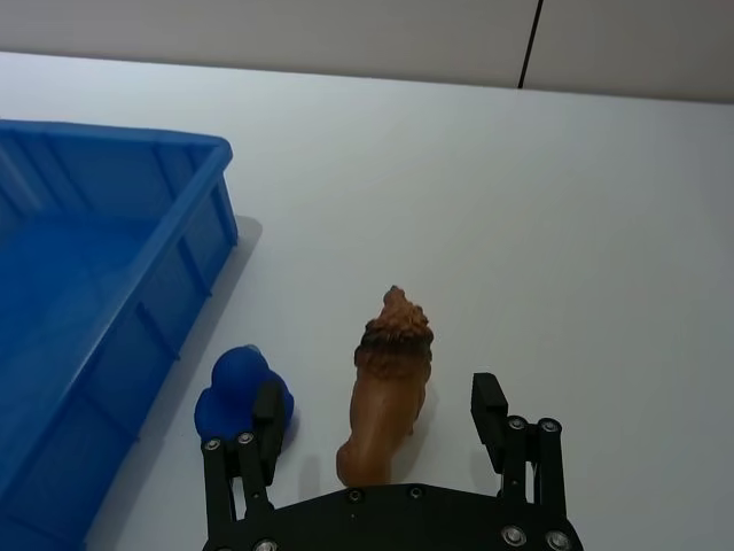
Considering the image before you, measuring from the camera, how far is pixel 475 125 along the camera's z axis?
0.42 m

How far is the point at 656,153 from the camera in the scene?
389mm

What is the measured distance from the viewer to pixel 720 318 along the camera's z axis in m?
0.28

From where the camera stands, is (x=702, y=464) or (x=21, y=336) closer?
(x=702, y=464)

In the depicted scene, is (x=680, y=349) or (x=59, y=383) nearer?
(x=59, y=383)

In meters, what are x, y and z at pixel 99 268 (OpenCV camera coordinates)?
(-0.178, -0.005, 0.299)

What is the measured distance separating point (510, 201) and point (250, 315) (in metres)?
0.21

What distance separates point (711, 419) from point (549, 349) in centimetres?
8.6

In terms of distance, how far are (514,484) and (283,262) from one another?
21.9 centimetres

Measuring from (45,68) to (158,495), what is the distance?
1.664 feet

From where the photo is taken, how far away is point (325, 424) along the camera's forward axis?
0.774 feet

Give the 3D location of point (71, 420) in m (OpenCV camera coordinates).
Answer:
(-0.117, 0.058, 0.178)

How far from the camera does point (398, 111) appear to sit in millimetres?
434

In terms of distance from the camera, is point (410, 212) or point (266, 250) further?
point (410, 212)

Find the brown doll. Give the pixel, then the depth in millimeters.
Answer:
(387,386), 183 millimeters

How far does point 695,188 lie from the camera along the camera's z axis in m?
0.36

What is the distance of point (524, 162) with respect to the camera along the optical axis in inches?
15.08

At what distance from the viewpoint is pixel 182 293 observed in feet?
0.84
